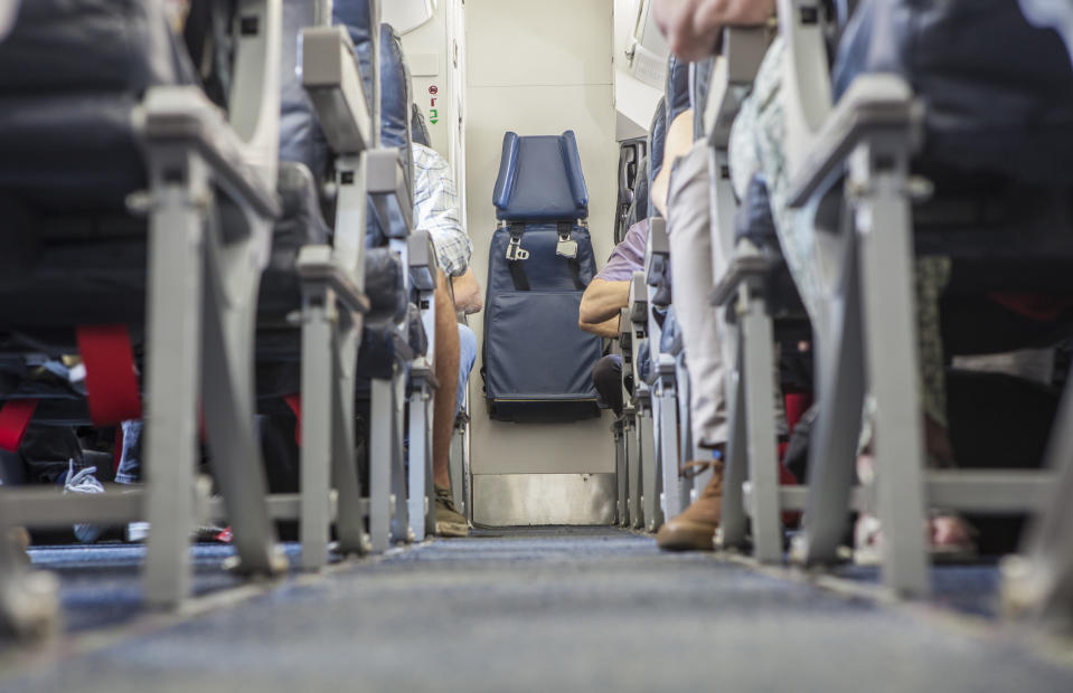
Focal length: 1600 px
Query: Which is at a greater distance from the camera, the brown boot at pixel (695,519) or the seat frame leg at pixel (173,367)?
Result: brown boot
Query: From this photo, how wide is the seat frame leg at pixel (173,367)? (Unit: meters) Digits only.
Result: 0.06
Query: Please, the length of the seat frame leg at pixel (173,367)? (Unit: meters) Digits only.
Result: 0.47
